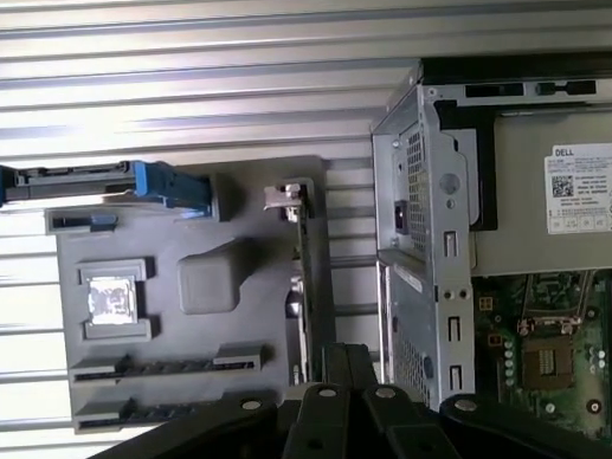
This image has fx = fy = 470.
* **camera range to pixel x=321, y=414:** 4.0 inches.
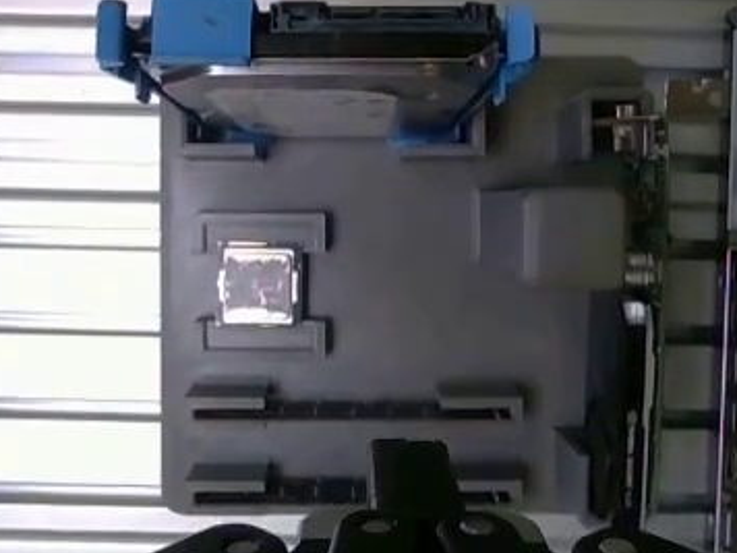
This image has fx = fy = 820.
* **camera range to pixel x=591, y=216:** 9.1 inches.
